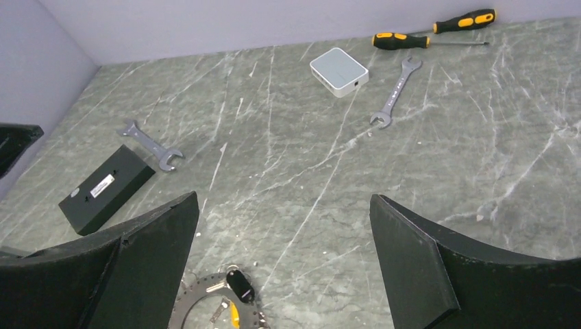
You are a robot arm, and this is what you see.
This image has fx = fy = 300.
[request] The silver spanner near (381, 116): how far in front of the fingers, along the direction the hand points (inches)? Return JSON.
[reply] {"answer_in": 11.6}
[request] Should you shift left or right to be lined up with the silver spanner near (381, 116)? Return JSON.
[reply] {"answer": "right"}
